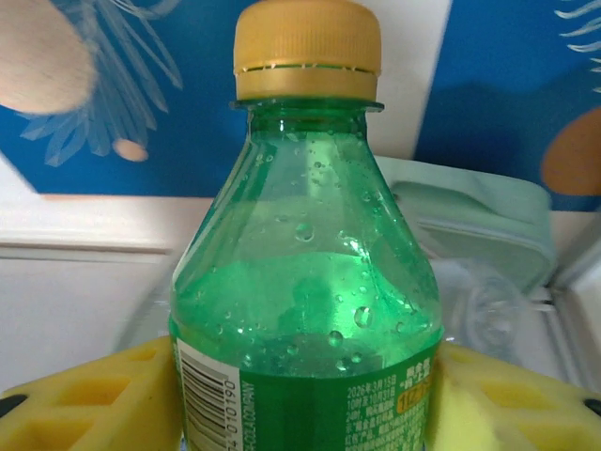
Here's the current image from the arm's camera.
Query: distance camera the surface at x=17, y=345
Options: 285 mm | 545 mm
Result: 545 mm
Query: Let me know the depth of the yellow cap located at x=308, y=48.
Options: 67 mm | 34 mm | 131 mm | 17 mm
Result: 67 mm
Query: how much behind the green plastic bottle located at x=306, y=282 is the surface at x=155, y=94
Options: 1168 mm | 623 mm | 332 mm | 2191 mm
Result: 332 mm
